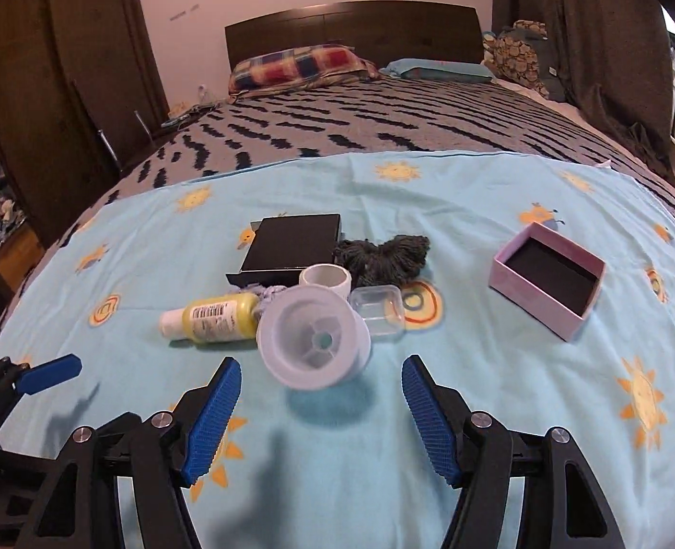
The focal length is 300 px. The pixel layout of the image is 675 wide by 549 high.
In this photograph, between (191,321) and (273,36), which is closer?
(191,321)

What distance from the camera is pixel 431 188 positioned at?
1.011ft

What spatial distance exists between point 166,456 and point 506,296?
8.19 inches

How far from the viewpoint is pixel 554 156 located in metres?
0.40

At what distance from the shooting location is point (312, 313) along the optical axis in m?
0.14

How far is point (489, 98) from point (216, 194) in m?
1.00

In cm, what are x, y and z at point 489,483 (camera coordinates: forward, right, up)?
(4.8, 3.6, -4.7)

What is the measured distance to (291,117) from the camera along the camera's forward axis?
0.74m

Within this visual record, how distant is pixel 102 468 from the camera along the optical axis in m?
0.05

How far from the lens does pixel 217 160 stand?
1.747ft

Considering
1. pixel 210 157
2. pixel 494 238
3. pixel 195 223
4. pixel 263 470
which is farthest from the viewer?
pixel 210 157

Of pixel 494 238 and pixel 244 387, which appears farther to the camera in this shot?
pixel 494 238

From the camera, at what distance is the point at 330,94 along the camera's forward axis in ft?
3.19

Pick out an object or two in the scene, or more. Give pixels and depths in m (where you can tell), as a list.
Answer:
- small clear lidded case (379,309)
- bottle (214,318): 0.179 m
- spool (316,342): 0.137 m

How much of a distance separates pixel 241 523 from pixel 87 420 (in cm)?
15.0

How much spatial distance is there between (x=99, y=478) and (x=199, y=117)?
1701 mm

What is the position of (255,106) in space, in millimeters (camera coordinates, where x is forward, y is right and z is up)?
(1028, -320, 684)

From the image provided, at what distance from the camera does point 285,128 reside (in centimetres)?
64.7
